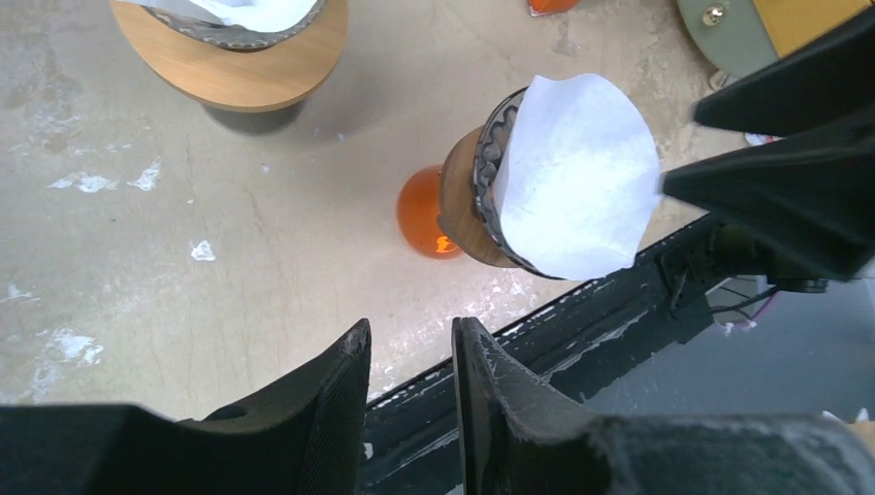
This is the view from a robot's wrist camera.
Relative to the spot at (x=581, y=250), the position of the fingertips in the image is lower.
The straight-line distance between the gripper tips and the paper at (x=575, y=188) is 12 cm.
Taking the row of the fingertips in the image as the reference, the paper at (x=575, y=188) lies above it.
